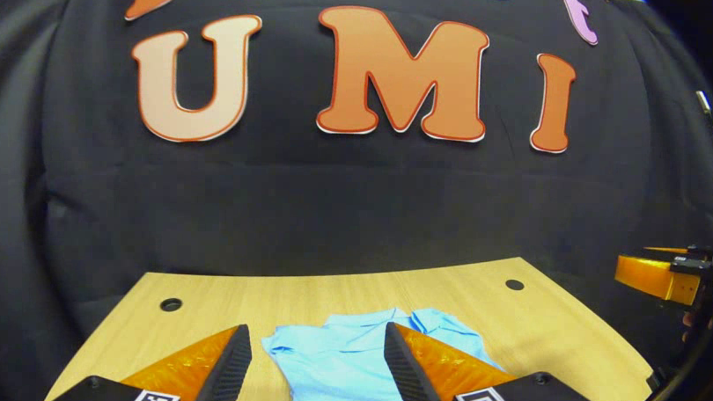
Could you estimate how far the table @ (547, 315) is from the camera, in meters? 0.50 meters.
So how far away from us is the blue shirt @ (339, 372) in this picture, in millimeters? 372 millimeters.
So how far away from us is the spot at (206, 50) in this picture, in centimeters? 45 centimeters.
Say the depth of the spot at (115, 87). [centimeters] 43 centimeters.
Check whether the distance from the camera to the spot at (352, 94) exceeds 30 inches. No.
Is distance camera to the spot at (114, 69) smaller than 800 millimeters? Yes.
